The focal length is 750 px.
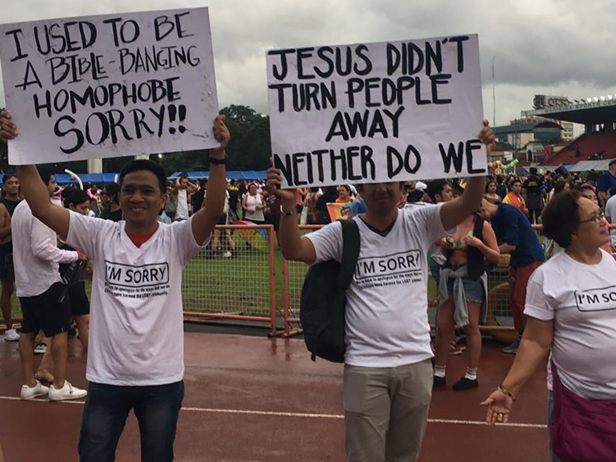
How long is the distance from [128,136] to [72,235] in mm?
579

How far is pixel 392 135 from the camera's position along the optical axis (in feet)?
12.5

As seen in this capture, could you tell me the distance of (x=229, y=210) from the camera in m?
20.7

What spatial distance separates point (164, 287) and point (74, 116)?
3.42 ft

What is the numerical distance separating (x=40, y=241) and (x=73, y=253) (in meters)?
0.32

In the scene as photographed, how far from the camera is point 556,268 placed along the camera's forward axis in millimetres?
3383

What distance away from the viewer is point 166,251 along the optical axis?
3.66 metres

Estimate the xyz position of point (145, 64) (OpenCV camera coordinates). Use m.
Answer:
(-0.83, -0.85, 3.89)

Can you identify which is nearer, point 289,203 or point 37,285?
point 289,203

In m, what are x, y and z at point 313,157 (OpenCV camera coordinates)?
(0.03, -0.37, 3.77)

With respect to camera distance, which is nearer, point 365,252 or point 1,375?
point 365,252

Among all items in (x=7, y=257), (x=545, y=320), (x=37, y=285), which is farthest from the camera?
(x=7, y=257)

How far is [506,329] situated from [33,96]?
6192 mm

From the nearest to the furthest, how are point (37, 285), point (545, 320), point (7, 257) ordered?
1. point (545, 320)
2. point (37, 285)
3. point (7, 257)

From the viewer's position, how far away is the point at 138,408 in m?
3.59

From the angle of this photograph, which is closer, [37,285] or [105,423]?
[105,423]

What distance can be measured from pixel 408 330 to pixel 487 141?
1.03 m

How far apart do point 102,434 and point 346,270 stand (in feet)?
4.45

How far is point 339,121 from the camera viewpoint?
382 cm

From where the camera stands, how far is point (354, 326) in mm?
3628

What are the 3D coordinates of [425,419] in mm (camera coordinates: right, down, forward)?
(594, 951, 3762)

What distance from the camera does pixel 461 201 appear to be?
3731 mm
